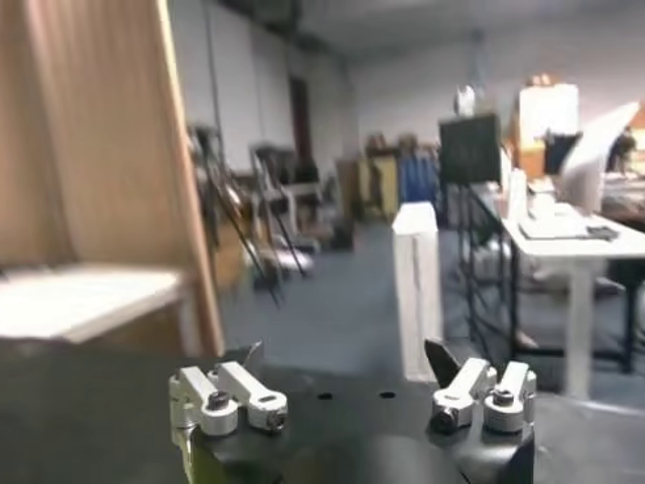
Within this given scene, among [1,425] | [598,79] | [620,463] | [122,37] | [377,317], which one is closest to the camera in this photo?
[620,463]

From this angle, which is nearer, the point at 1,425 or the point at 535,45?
the point at 1,425

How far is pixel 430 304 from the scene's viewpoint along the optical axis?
1.160 m

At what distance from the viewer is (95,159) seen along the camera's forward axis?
5.509 ft

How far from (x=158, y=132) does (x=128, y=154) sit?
0.157m

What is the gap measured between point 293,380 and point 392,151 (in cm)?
658.2

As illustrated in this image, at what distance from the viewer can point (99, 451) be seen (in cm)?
45.8

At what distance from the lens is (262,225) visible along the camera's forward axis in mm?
4926

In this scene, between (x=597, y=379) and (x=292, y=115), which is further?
(x=292, y=115)

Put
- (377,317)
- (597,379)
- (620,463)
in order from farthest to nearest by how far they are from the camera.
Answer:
(377,317) > (597,379) > (620,463)

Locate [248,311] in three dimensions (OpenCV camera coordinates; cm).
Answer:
(-56.5, 53.1, 332.8)

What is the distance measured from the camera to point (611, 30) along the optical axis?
246.77 inches

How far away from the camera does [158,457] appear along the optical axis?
1.452 ft

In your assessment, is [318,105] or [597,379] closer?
[597,379]

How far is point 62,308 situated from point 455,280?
3.224 m

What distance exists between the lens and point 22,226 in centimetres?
204.4

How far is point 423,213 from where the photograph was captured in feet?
4.738

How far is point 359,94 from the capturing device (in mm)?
7083

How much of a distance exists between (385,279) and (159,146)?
2.677 metres

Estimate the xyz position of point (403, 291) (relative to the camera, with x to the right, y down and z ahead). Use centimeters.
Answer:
(22.1, 13.4, 117.1)

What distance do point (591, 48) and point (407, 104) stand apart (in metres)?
2.760

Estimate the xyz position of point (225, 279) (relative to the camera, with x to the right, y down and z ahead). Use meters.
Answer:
(-0.923, 0.358, 4.119)

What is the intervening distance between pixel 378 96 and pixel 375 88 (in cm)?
14.4
